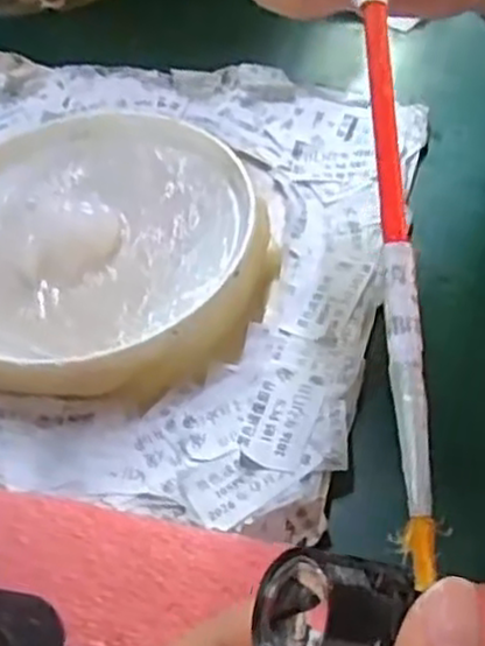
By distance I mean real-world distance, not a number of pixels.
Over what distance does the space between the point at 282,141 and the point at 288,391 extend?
12.0 centimetres

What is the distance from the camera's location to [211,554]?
218mm

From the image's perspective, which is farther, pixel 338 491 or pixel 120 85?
pixel 120 85

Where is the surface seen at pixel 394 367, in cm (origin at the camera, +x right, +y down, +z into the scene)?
(2.9, 0.9, 15.3)

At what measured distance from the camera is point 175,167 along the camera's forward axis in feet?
1.026

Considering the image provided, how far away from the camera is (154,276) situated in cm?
28.2

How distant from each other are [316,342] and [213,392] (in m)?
0.038

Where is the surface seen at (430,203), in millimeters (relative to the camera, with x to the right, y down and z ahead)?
(71, -44, 305)

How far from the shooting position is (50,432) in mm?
260

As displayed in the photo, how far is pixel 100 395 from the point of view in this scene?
0.859ft

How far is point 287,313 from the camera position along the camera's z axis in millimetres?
277

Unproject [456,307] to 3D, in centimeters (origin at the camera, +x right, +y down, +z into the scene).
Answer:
(7.4, -0.5, 27.7)

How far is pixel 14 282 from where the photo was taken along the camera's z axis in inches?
11.30

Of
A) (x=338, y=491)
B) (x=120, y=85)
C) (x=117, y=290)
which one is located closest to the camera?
(x=338, y=491)

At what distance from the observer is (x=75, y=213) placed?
0.948 ft

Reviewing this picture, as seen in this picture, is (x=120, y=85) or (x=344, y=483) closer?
(x=344, y=483)

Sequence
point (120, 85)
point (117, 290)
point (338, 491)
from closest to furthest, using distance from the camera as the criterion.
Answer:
point (338, 491) < point (117, 290) < point (120, 85)

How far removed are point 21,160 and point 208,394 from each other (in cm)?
12.7

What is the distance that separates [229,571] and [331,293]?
0.106 meters

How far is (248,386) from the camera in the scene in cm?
25.8

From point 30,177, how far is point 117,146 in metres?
0.034

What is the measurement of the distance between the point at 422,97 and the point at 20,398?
19.7 cm
